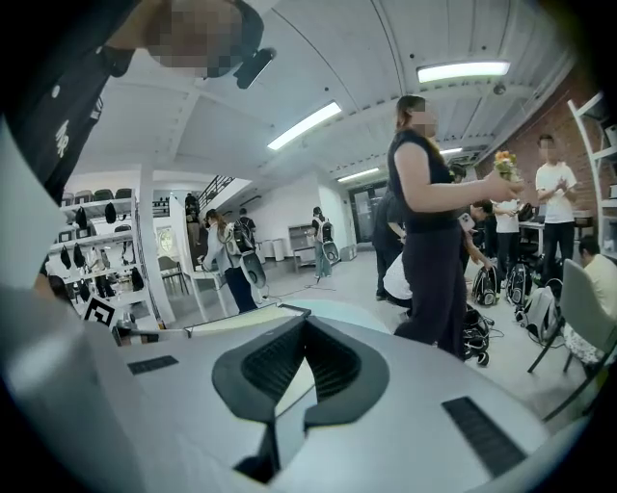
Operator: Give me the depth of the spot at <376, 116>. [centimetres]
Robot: 180.7 cm
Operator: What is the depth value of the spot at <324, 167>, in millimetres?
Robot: 3820 mm
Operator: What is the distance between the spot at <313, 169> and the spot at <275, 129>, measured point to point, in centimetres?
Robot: 191.4 cm
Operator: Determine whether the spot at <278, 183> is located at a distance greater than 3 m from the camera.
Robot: yes
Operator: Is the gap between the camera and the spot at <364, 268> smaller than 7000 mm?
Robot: yes
